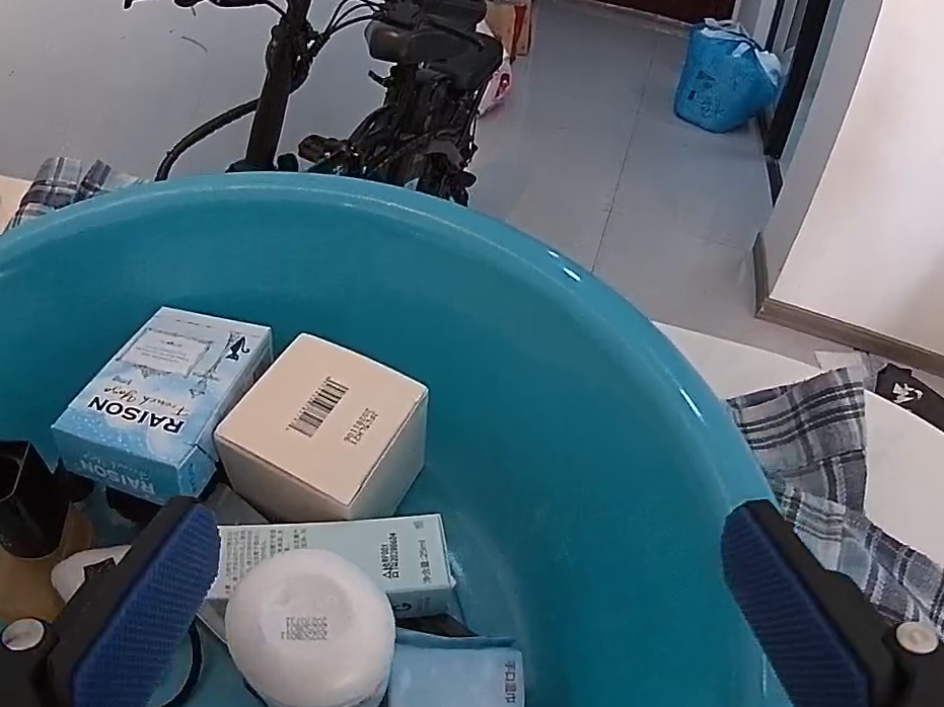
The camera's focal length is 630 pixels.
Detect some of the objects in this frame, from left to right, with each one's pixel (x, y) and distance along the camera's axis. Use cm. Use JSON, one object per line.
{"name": "blue and white box", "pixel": [144, 427], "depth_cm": 19.2}
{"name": "white cardboard box", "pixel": [329, 430], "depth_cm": 20.9}
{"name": "blue plastic bag", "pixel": [727, 80], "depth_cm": 211.5}

